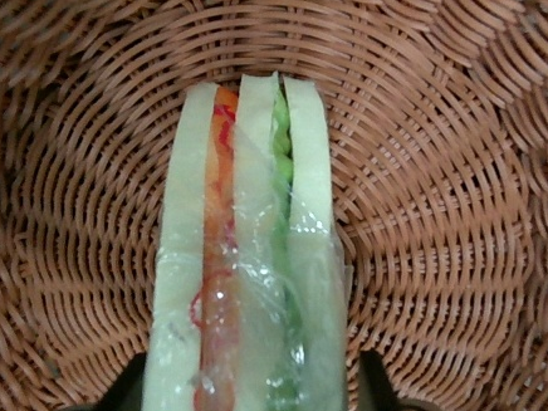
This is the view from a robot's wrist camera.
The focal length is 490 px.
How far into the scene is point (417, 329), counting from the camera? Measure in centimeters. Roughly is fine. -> Close to 20 cm.
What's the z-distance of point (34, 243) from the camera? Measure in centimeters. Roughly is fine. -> 21 cm from the camera.
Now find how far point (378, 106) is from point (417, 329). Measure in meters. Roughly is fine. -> Looks like 0.09 m.
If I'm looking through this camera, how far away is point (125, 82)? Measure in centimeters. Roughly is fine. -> Roughly 19 cm.
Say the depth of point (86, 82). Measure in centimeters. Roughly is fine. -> Around 19 cm.
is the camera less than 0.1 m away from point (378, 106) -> No
